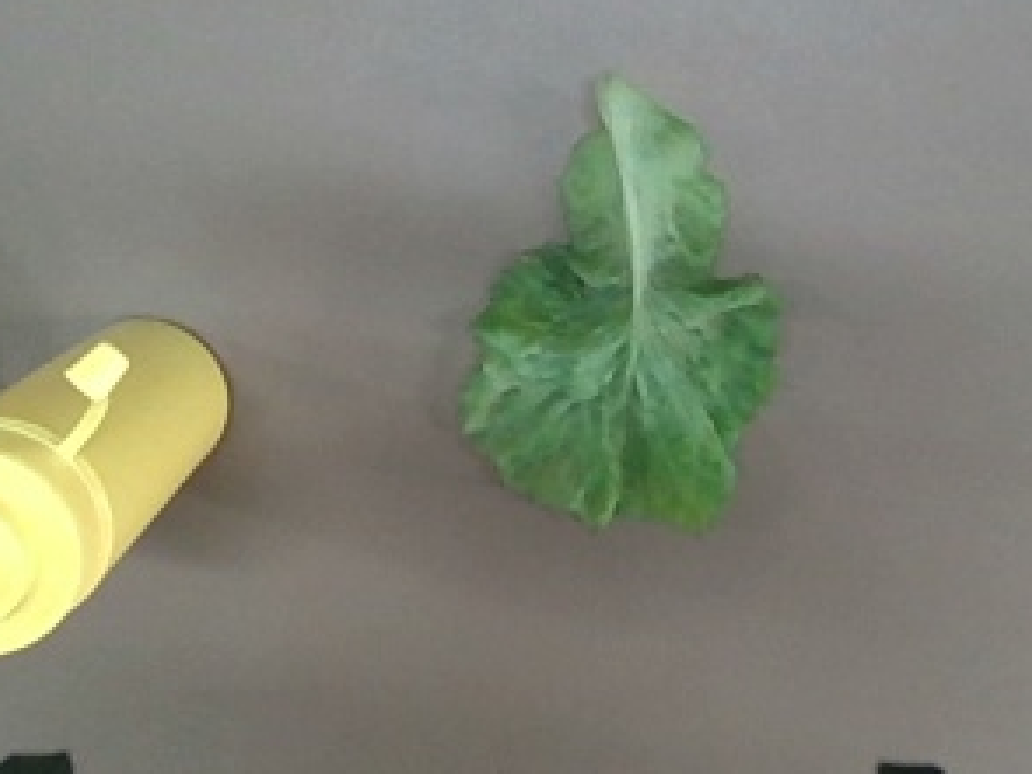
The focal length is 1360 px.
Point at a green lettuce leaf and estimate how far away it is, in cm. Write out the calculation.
Position in the image: (613, 394)
Opposite edges: (551, 505), (722, 183)
Size in pixels = √((722 − 551)² + (505 − 183)²) = 365 px
Physical size ≈ 14.1 cm
Depth = focal length × physical size ÷ size in pixels = 1360 × 14.1 ÷ 365 = 52.5 cm
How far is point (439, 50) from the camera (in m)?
0.50
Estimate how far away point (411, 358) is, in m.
0.53
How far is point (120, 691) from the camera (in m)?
0.55
